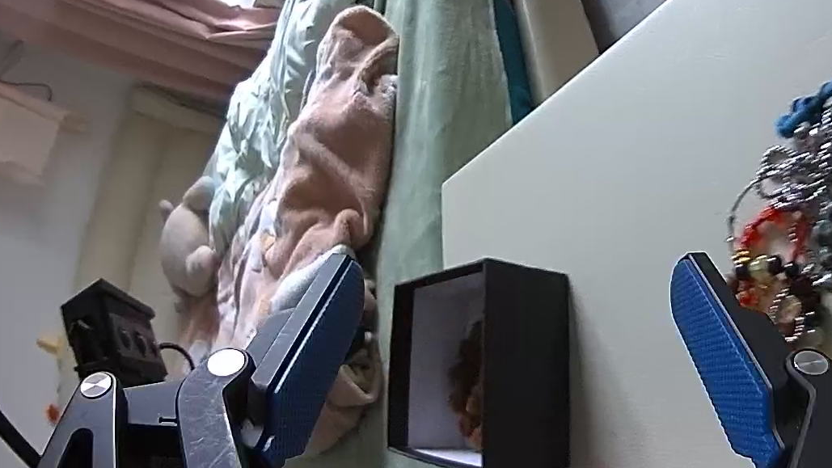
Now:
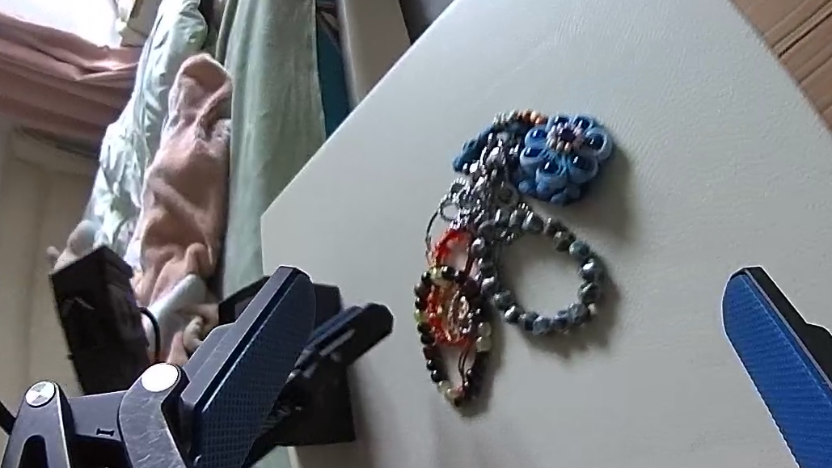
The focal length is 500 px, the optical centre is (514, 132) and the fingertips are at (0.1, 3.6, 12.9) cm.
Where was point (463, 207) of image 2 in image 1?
[793, 180]
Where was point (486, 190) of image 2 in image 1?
[831, 160]
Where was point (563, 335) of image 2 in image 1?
out of view
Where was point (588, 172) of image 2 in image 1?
out of view
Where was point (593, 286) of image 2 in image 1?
out of view
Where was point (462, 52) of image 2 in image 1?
[752, 0]
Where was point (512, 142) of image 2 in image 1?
out of view
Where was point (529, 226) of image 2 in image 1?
out of view
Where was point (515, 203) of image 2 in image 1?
out of view
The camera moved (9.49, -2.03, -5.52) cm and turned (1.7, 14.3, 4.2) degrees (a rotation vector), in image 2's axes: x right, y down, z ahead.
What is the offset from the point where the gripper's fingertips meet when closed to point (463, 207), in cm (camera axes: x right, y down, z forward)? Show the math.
In image 1: (793, 180)
Lens distortion: too large to triangulate
Depth ≈ 26.0 cm
Right of the camera = (x − centre x) × depth ÷ focal length = (463 − 514) × 26.0 ÷ 500 = -2.7 cm
Down from the camera = (y − centre y) × depth ÷ focal length = (207 − 132) × 26.0 ÷ 500 = 3.9 cm
Offset = (right, down, depth) − fingertips = (-2.7, 3.9, 26.0) − (0.1, 3.6, 12.9) = (-2.8, 0.3, 13.1) cm
If I closed now, would that point be between the fingertips? no
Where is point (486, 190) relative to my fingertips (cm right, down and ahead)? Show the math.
In image 1: (831, 160)
Lens distortion: too large to triangulate
Depth ≈ 24.9 cm
Right of the camera = (x − centre x) × depth ÷ focal length = (486 − 514) × 24.9 ÷ 500 = -1.4 cm
Down from the camera = (y − centre y) × depth ÷ focal length = (190 − 132) × 24.9 ÷ 500 = 2.9 cm
Offset = (right, down, depth) − fingertips = (-1.4, 2.9, 24.9) − (0.1, 3.6, 12.9) = (-1.5, -0.7, 12.0) cm
If I closed now, would that point be between the fingertips? no
